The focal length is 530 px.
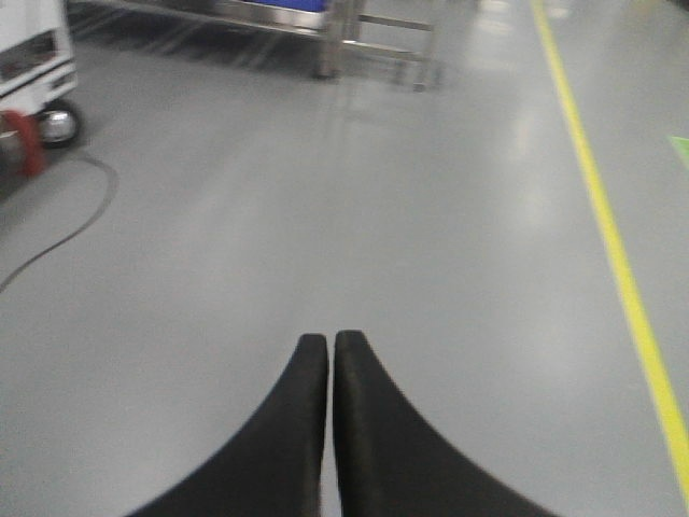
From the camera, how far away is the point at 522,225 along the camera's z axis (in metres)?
1.924

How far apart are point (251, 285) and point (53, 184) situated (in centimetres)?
85.9

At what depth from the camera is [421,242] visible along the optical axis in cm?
178.9

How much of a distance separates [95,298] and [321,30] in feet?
5.798

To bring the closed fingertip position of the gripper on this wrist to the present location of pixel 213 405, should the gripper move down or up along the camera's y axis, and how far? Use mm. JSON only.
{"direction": "down", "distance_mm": 367}

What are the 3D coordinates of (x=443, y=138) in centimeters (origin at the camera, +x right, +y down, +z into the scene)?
(50.3, -43.8, 242.5)

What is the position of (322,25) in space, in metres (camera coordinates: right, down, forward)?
(-0.049, -1.032, 2.633)

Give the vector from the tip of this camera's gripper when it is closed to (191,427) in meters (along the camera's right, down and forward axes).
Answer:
(-0.315, 0.399, 1.071)

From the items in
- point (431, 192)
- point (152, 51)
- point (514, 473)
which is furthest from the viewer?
point (152, 51)

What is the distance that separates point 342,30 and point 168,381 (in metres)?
2.098

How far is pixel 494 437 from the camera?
4.031 feet

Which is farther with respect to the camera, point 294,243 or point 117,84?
point 117,84

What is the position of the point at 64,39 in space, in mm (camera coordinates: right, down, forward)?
(-937, -682, 1871)

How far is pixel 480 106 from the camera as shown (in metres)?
2.747

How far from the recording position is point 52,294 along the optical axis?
57.53 inches

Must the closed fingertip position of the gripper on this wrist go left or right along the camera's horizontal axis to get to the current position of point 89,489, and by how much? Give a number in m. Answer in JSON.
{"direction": "left", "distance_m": 0.481}

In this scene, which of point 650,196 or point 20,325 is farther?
point 650,196

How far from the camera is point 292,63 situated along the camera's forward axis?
2999 mm

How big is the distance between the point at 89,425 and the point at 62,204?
88.4 cm

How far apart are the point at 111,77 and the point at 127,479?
2.090m

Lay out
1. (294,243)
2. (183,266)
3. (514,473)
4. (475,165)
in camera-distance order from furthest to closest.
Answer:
(475,165)
(294,243)
(183,266)
(514,473)

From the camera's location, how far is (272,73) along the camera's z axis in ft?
9.377

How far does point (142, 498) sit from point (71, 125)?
148.7 centimetres

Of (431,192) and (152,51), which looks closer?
(431,192)

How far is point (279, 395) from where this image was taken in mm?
89

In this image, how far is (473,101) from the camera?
2778 millimetres

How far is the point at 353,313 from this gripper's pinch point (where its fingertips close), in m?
1.399
